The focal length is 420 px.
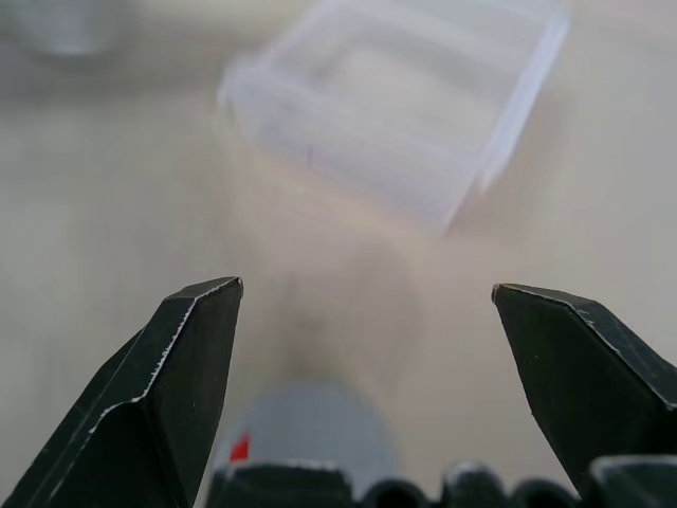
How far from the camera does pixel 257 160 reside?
0.19 metres

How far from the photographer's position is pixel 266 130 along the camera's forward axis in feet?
0.63

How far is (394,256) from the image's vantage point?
0.17m

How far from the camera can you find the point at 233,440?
0.12m

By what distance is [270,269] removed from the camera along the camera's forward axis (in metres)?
0.16

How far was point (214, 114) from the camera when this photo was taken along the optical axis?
198 mm

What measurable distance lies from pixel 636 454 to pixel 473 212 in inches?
5.08

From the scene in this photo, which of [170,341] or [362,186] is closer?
[170,341]

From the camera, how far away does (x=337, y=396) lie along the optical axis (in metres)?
0.14

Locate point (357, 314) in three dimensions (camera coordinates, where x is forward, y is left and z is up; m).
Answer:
(0.153, -0.009, -0.022)

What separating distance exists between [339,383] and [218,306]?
6.8cm

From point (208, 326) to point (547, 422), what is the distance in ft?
0.22

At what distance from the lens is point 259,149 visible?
190mm

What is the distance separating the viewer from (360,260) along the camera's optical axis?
16.6 cm

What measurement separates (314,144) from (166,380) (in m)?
0.14

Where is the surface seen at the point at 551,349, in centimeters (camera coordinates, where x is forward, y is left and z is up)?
(7.8, -4.1, -1.8)

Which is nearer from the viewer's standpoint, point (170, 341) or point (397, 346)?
point (170, 341)

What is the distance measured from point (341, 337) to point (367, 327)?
1.0 cm

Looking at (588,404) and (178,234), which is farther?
(178,234)

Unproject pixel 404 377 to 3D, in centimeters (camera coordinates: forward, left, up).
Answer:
(14.1, -2.4, -4.2)

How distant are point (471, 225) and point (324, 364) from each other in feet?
0.28
